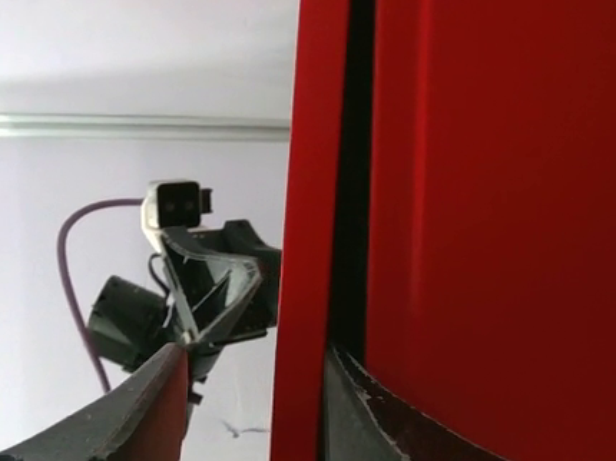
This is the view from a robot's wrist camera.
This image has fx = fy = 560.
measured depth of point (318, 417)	125 mm
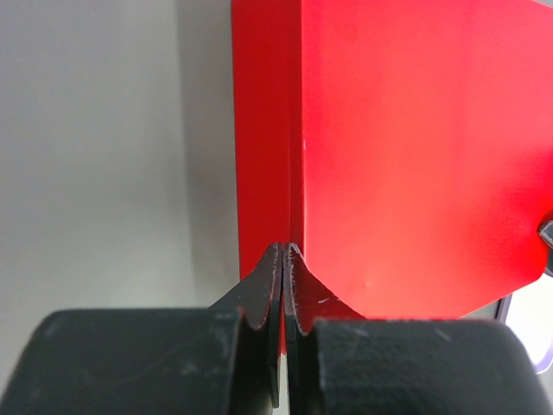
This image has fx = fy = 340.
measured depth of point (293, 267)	110 mm
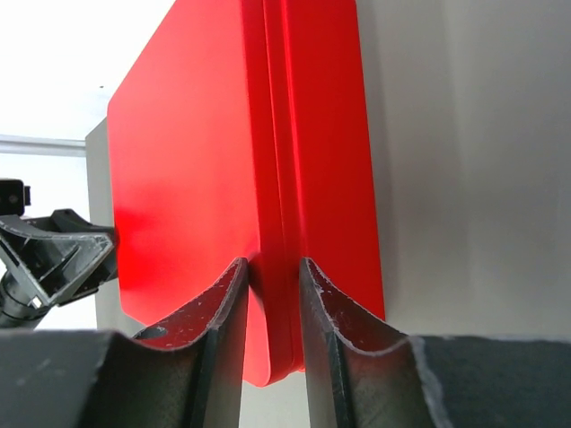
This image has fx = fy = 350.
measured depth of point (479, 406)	30 mm
